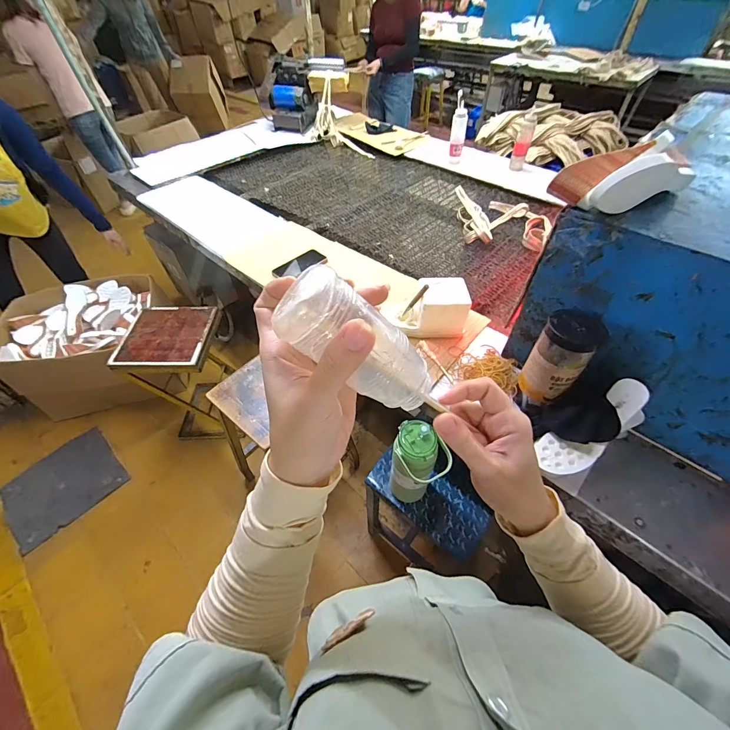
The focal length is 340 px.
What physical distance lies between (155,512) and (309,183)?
1542 millimetres

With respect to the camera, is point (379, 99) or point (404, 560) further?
point (379, 99)

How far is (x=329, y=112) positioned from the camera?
175.8 cm

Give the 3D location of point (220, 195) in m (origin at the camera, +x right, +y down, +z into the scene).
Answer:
(-0.571, -0.671, 1.345)

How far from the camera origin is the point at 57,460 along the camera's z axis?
4.901 ft

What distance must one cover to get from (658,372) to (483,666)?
0.591 metres

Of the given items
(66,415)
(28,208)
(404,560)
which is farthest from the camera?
(66,415)

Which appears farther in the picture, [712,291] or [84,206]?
[84,206]

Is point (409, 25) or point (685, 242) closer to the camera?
point (685, 242)

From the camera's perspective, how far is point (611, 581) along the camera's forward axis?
280 millimetres

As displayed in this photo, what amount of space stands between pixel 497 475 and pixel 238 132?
207.8cm

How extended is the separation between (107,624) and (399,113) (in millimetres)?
3093

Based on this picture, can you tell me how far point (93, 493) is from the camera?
1.431 m

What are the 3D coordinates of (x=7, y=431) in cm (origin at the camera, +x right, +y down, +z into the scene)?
(-165.2, 30.9, 157.3)

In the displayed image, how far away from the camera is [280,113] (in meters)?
1.707

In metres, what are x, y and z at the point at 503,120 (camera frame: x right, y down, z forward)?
(0.662, -1.165, 1.626)

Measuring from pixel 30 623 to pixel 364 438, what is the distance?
1283 mm

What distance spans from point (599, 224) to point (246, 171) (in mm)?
1552

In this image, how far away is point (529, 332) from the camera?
714mm

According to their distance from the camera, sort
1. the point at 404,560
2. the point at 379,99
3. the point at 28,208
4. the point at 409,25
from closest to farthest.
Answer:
1. the point at 404,560
2. the point at 28,208
3. the point at 409,25
4. the point at 379,99

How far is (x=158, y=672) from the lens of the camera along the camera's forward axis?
223mm

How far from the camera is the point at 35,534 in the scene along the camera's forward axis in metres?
1.324

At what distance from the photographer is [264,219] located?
4.029ft
